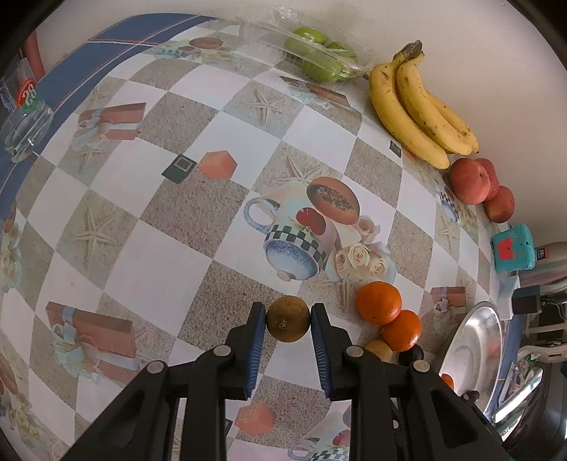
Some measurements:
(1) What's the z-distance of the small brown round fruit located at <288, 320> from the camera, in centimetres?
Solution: I'd estimate 10.9 centimetres.
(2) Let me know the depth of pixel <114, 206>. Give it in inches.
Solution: It's 5.4 inches away.
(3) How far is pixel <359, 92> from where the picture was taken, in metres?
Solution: Looks like 0.268 metres.
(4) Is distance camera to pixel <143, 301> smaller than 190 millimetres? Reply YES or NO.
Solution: YES
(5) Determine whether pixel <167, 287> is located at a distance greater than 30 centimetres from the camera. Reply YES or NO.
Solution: NO
